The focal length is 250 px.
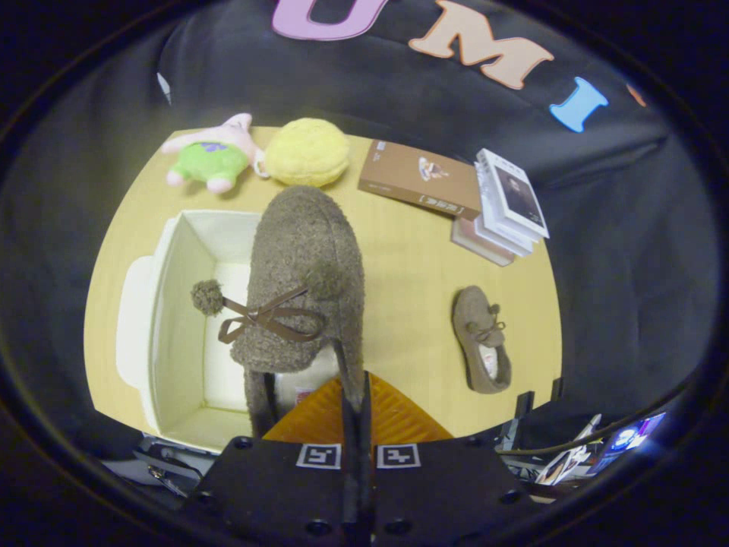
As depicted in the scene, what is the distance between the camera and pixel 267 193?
43.9cm

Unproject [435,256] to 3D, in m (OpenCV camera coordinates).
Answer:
(0.145, -0.041, 0.493)

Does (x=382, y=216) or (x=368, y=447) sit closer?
(x=368, y=447)

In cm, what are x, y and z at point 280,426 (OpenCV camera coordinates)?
(-3.5, 7.2, 8.0)

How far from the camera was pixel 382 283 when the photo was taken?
43.8 centimetres

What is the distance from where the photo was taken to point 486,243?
503 millimetres

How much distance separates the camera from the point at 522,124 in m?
0.534

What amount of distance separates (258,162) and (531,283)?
713 millimetres

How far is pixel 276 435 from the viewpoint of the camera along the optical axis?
0.073 m

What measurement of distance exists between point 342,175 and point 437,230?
0.815ft

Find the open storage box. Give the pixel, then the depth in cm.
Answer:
[189, 319], 26.2 cm

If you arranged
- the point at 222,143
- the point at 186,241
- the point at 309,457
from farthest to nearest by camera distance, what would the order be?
the point at 222,143 > the point at 186,241 > the point at 309,457

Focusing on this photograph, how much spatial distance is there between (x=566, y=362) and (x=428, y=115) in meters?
1.278

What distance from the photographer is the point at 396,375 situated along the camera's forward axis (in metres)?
0.383

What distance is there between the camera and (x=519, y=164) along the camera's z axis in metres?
0.709

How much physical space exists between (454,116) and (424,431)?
848mm

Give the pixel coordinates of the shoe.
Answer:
[303, 281]

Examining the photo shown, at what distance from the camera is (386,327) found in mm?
411

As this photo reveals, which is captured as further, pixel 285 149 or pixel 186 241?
pixel 285 149
